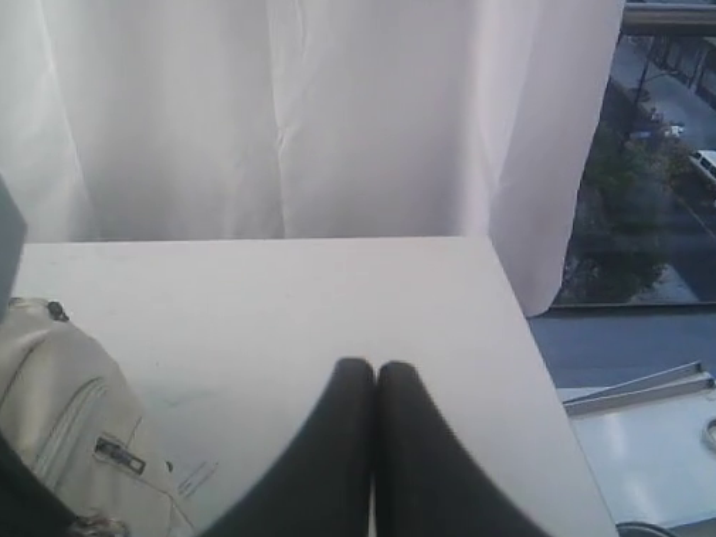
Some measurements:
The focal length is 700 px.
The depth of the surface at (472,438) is 0.617 meters.
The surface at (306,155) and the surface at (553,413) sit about 0.437 meters from each other.
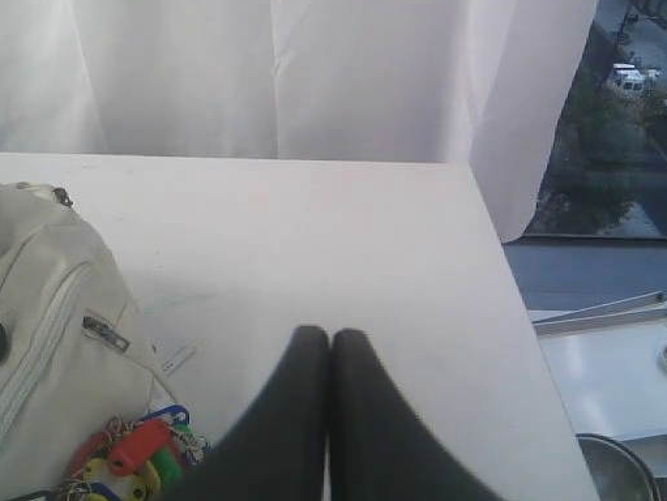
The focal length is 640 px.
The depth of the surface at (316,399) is 0.092 meters.
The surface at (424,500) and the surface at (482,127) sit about 0.874 meters from each other.
